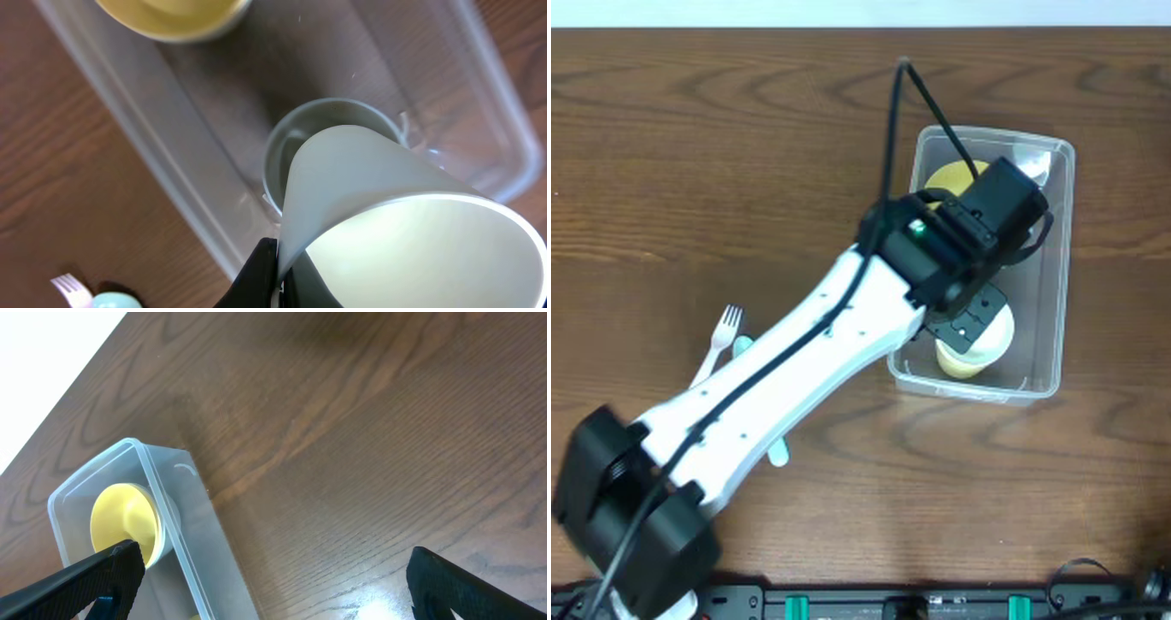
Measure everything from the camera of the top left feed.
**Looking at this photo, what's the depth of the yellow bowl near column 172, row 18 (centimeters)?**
In this image, the depth of the yellow bowl near column 172, row 18 is roughly 21.4 cm.

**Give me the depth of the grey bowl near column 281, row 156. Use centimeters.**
The grey bowl near column 281, row 156 sits 25.0 cm from the camera.

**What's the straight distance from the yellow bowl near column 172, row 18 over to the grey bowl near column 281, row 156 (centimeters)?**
Measured point to point, the yellow bowl near column 172, row 18 and the grey bowl near column 281, row 156 are 14.2 cm apart.

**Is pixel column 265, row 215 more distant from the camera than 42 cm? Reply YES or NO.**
NO

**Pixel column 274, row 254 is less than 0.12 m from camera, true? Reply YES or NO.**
YES

